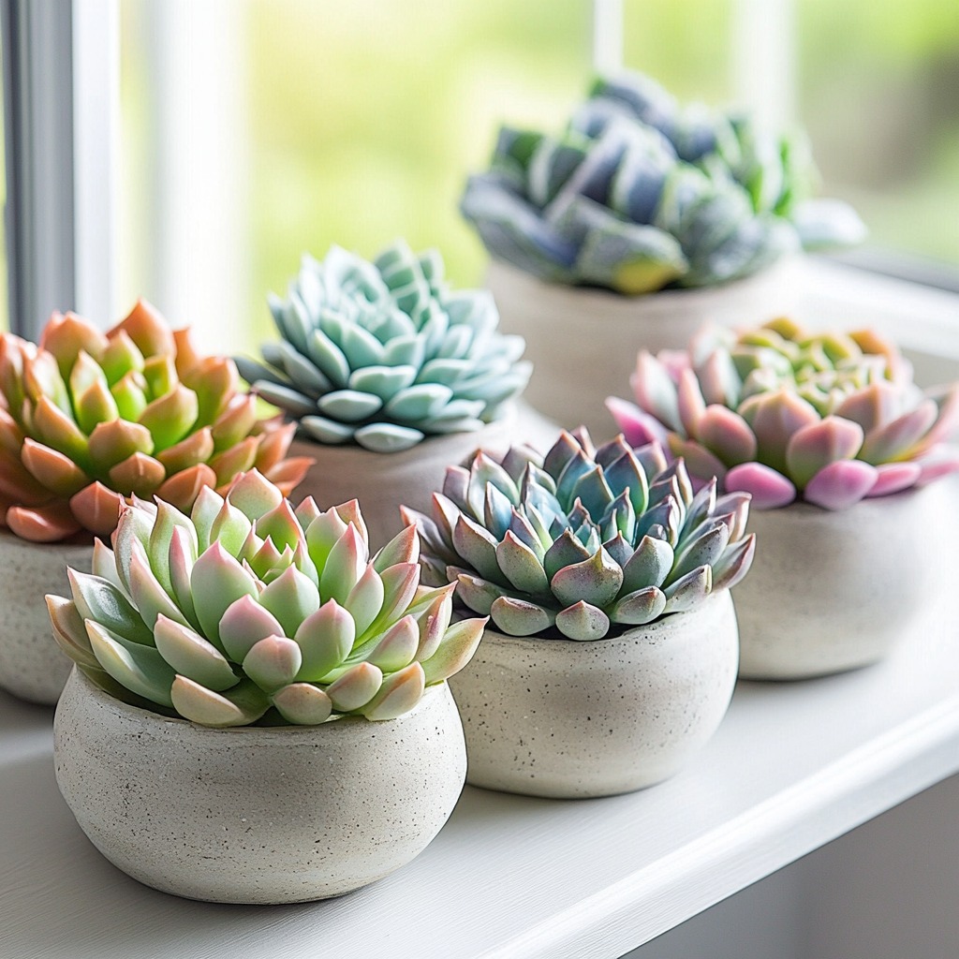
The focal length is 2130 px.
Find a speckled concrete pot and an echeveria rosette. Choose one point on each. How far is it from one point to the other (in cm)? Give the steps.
Speckled concrete pot: pixel (255, 797), depth ≈ 49.1 cm
Echeveria rosette: pixel (258, 612), depth ≈ 48.2 cm
Gap across the image ≈ 4.3 cm
Depth gap = 49.1 − 48.2 = 0.9 cm
Straight-line distance = √(gap across the image² + depth gap²) = √(4.3² + 0.9²) = 4.4 cm
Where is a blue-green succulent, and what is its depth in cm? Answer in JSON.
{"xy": [651, 196], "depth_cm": 75.6}
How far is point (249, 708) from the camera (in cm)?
49.4
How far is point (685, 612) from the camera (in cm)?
55.2
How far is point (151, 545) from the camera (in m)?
0.511
